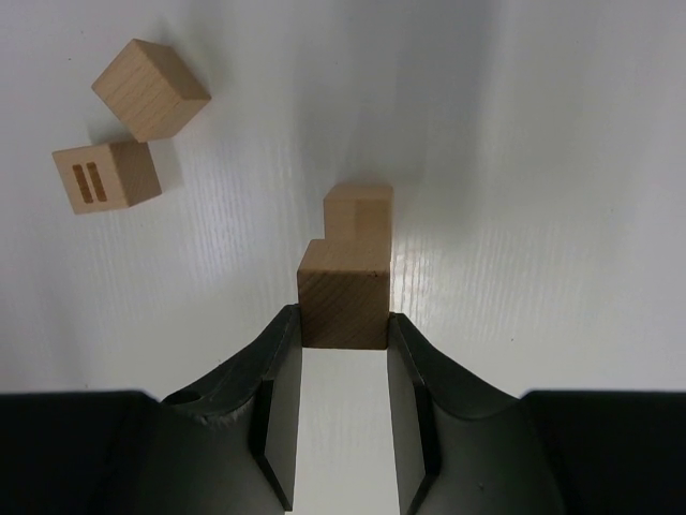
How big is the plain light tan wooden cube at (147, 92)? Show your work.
True span ≈ 3.9 cm
Edge pixels: (119, 117), (182, 61)
Apparent span = √((182 − 119)² + (117 − 61)²) = 84 px
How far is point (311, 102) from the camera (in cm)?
19.6
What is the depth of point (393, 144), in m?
0.198
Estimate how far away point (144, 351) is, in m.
0.260
